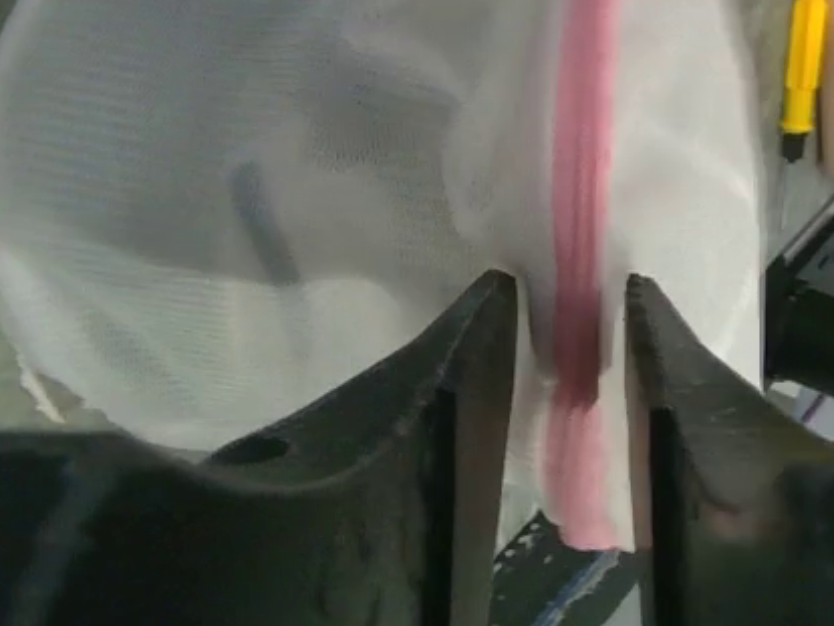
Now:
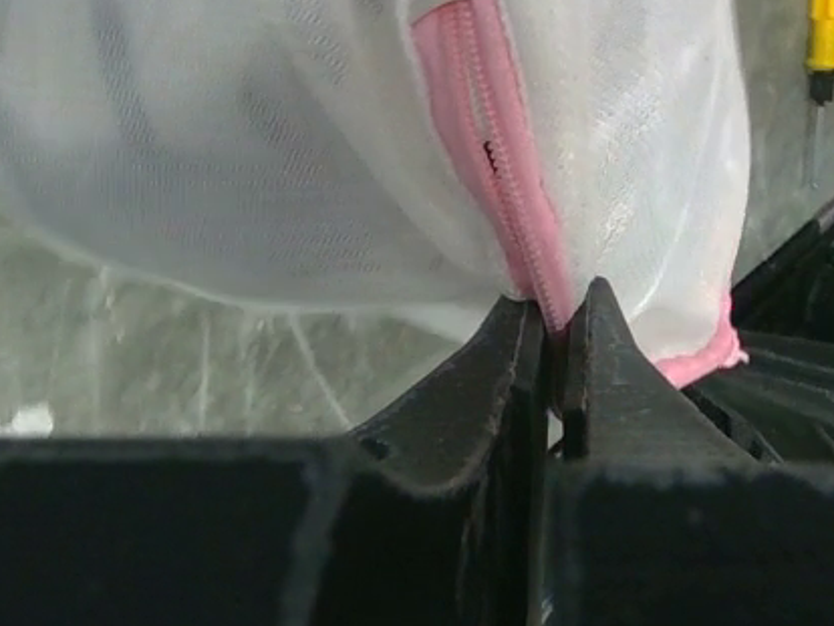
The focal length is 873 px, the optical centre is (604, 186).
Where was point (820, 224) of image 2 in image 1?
[786, 257]
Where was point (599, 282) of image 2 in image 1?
moved
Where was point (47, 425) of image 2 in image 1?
hidden
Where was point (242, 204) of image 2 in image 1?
hidden
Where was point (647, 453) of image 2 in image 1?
on the gripper
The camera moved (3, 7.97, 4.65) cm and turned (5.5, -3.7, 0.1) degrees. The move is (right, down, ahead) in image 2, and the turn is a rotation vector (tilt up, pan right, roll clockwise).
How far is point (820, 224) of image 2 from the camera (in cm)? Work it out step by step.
Match in image 1: (786, 257)
Lens distortion: small
With the camera's turn undone = (786, 257) rotated by (-5.5, 3.7, -0.1) degrees = (849, 344)
Parallax in y = 344 - 224 = 120 px
Pixels from centre = 344 - 186 = 158 px
Depth = (focal length × move down - pixels from centre × move ahead) / parallax = (873 × 7.97 - 158 × 4.65) / 120 = (6957.81 - 734.7) / 120 = 6223.11 / 120 = 51.9 cm
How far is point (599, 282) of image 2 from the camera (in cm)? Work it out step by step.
Match in image 1: it moved, so can't triangulate
Depth by eye ≈ 13.4 cm
